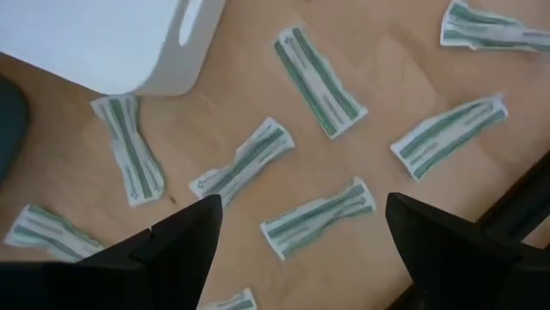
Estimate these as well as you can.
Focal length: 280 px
To slide the narrow pale grey-green strip packet near 43,231 toward the centre of the photo, which side of it should I push, left or right?
1) left
2) right
1
To put a marker next to the narrow pale grey-green strip packet near 43,231 on the side farthest from the green-and-white strip packet near 339,111, should it go on the left or right of the narrow pale grey-green strip packet near 43,231 in the photo?
1) right
2) left
2
